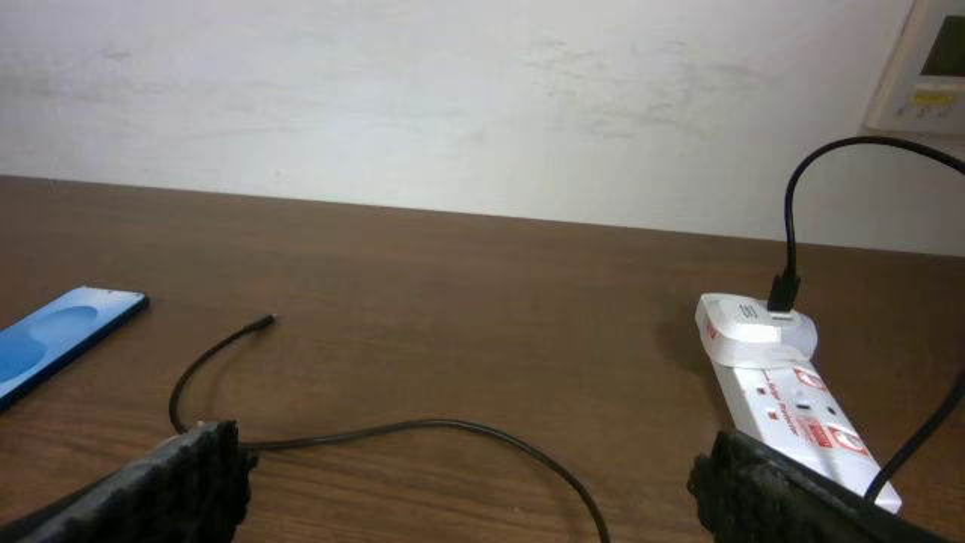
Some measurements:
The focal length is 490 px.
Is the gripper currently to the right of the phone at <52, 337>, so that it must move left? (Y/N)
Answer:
Y
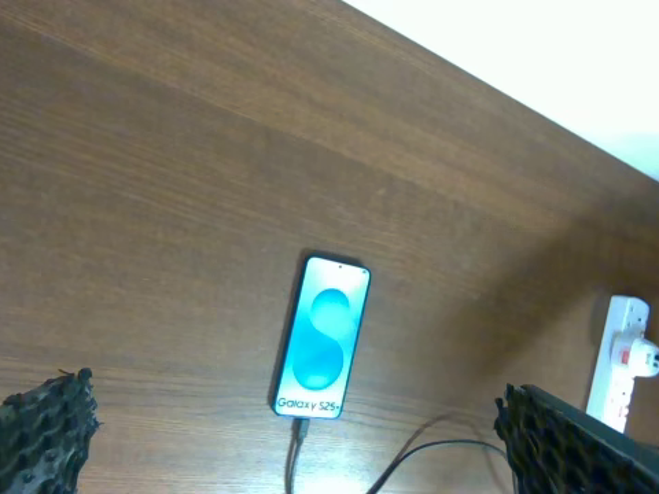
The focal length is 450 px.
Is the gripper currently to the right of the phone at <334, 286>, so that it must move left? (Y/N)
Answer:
N
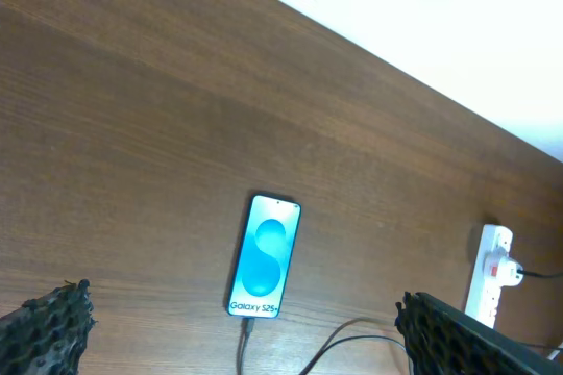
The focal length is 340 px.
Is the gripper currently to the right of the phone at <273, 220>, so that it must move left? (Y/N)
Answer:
N
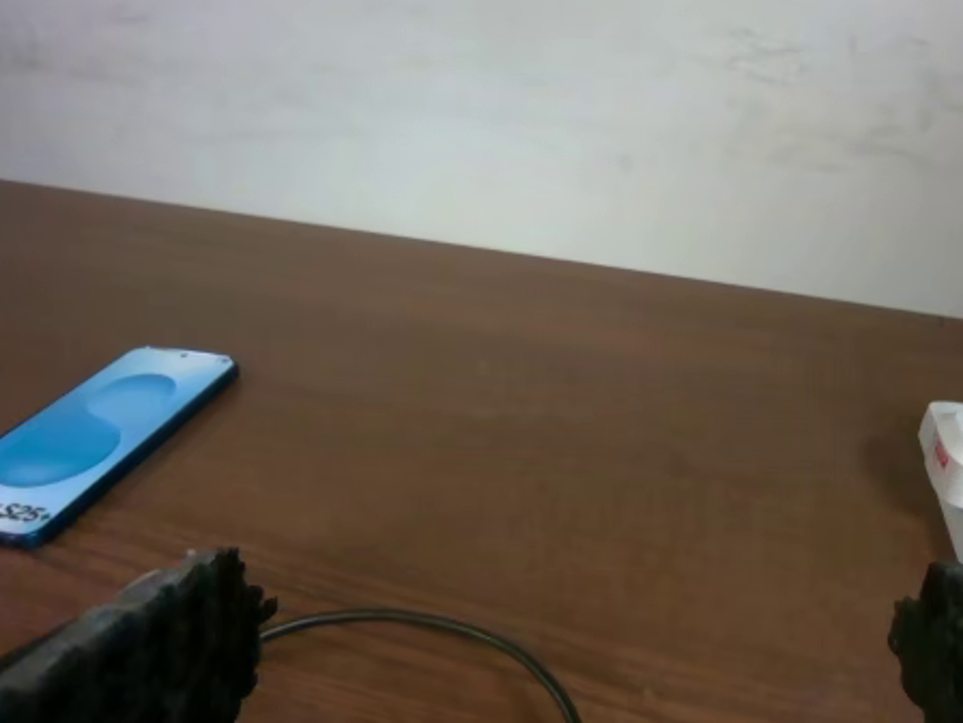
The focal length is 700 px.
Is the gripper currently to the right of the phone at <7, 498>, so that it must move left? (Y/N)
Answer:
Y
